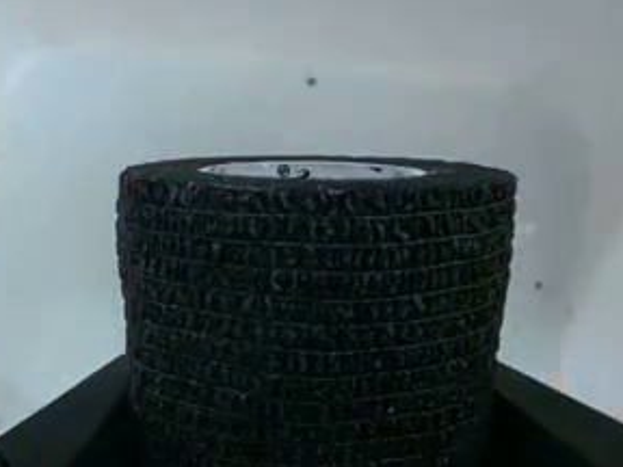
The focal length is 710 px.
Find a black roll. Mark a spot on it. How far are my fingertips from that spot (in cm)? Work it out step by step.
Where the fingertips would meet: at (315, 394), depth: about 10.9 cm
Black roll: at (314, 267), depth: about 7.2 cm
Forward = object depth - fingertip depth = 7.2 - 10.9 = -3.7 cm
Right of the fingertips: about -0.4 cm
Down from the fingertips: about -1.9 cm
Total distance = sqrt(forward^2 + right^2 + down^2) = sqrt((-3.7)^2 + (-0.4)^2 + (-1.9)^2) = 4.2 cm
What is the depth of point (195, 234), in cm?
7.6
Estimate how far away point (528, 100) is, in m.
0.191
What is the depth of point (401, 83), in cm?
19.8
